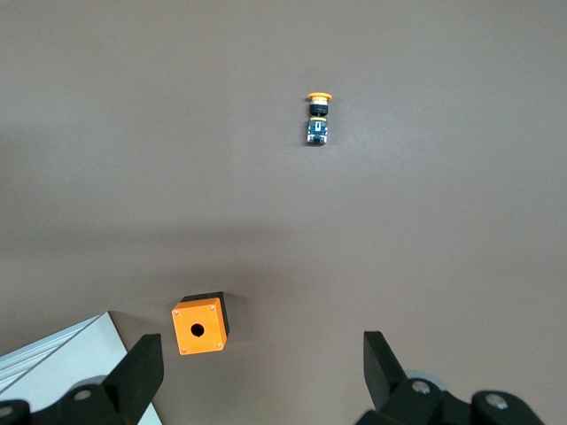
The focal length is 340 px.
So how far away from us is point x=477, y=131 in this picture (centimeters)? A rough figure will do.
About 56 centimeters

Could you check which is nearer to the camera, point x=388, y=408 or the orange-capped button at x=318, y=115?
Point x=388, y=408

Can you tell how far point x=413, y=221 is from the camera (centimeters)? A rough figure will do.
About 58 centimeters

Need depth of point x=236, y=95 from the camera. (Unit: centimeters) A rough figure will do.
About 56 centimeters

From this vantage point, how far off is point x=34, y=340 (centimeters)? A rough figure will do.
About 62 centimeters

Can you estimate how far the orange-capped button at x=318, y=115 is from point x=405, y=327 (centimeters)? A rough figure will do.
About 39 centimeters

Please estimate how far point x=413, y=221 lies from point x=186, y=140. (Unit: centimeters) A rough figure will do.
About 41 centimeters

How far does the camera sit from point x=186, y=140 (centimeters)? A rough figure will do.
About 57 centimeters

